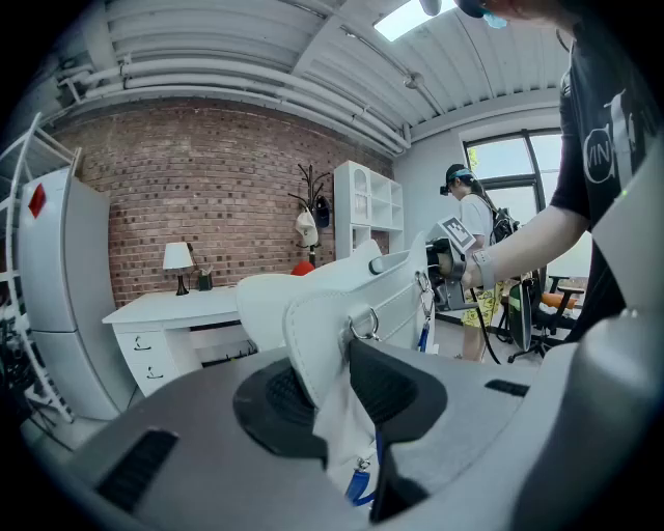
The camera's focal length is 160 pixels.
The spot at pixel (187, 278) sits 0.98 m from the camera.
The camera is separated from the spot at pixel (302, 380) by 0.08 m.
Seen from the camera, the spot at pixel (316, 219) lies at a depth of 1.47 m.
